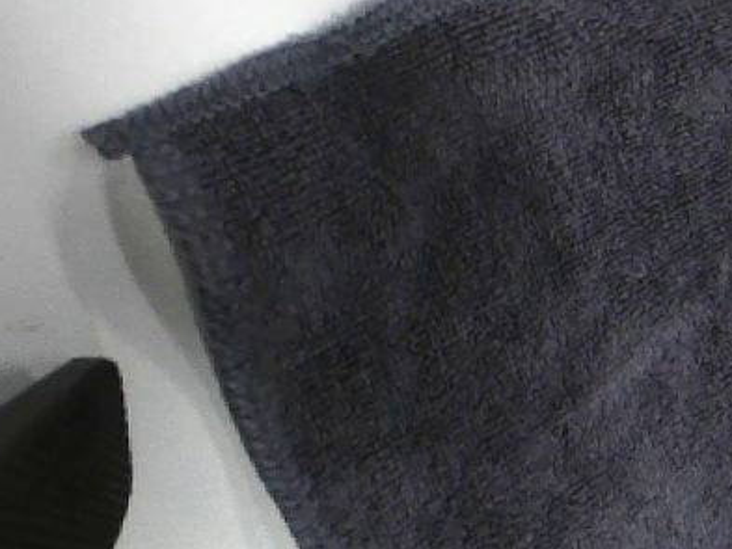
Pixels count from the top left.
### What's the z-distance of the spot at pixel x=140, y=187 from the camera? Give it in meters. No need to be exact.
approximately 0.13 m

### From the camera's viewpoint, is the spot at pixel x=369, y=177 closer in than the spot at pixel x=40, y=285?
no

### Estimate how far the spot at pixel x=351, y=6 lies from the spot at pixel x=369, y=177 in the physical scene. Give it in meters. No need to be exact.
approximately 0.03 m

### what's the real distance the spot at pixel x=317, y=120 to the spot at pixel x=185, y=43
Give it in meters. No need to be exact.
approximately 0.02 m

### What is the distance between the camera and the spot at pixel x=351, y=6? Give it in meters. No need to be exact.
approximately 0.14 m

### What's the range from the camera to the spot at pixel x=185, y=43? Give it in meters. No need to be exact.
approximately 0.13 m

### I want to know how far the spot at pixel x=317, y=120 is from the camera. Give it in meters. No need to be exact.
approximately 0.14 m

